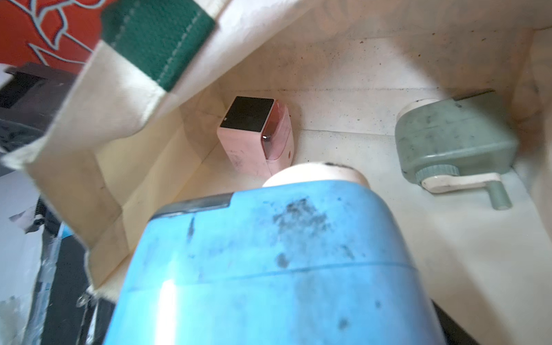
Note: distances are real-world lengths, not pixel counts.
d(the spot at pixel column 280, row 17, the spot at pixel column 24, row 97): 25.7 cm.
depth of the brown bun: No brown bun in this image.
